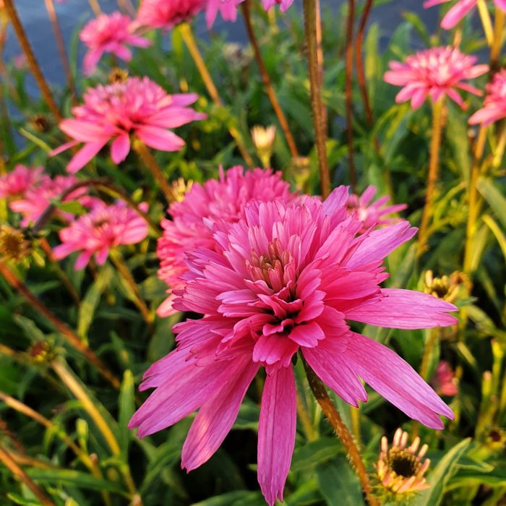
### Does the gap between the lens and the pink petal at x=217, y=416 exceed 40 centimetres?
Nope.

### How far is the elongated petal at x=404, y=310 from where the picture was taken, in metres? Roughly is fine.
0.23 metres.

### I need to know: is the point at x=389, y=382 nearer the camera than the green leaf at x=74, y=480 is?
Yep.

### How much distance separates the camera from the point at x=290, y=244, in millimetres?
238 millimetres.

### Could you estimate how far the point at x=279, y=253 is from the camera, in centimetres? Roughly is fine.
24 centimetres.

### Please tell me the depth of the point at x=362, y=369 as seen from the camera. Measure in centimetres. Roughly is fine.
23 centimetres.

